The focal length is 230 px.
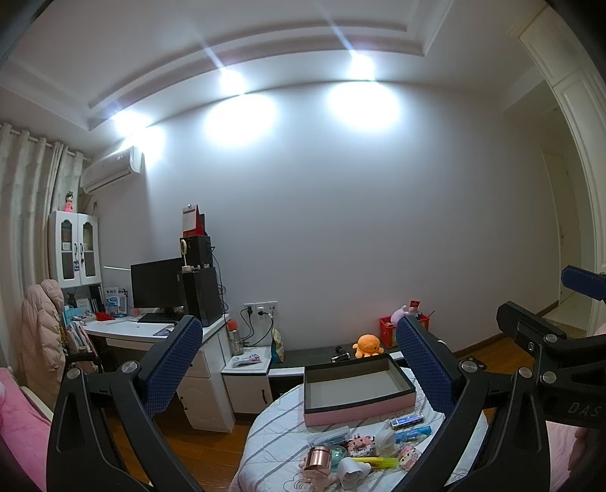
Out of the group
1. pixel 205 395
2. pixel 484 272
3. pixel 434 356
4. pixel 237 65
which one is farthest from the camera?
pixel 484 272

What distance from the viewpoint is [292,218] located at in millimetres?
1654

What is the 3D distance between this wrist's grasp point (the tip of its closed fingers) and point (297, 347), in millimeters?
1660

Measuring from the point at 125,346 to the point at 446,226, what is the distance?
2.519 metres

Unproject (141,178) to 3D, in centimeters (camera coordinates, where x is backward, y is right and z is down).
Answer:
(-174.7, -145.2, -66.0)

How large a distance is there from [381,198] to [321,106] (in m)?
0.910

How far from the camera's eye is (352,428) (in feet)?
1.349

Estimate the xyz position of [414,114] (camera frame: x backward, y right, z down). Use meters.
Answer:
(-1.622, 1.038, -1.189)

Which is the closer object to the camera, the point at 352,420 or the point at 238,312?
the point at 352,420

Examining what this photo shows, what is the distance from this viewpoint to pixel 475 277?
1.577 meters

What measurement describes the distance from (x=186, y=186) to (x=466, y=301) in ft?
8.330

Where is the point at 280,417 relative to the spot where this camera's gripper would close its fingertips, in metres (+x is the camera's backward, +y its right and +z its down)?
(-0.357, -0.044, 0.400)

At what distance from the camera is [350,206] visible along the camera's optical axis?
1.637 meters

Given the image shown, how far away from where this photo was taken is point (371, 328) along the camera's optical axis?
1614 millimetres

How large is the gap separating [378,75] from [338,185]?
1.172 meters

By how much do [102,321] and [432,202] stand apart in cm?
297.5

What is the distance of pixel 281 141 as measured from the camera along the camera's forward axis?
1.671 meters

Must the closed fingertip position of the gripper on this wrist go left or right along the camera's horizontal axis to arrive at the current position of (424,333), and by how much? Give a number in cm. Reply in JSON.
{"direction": "right", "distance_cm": 5.7}

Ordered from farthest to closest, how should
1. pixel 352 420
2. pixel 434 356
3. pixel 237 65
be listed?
pixel 237 65, pixel 352 420, pixel 434 356

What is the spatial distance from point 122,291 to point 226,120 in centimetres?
182.0

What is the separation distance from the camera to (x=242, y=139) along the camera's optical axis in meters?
1.689

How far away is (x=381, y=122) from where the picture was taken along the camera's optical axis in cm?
163.6

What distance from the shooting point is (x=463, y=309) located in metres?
1.577

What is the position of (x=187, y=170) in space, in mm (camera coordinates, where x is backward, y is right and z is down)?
(-1711, -912, -652)

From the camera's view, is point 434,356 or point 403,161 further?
point 403,161

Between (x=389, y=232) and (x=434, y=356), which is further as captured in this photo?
(x=389, y=232)

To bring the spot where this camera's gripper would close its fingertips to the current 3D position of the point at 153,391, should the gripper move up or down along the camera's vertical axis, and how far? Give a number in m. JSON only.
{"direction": "down", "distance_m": 0.018}
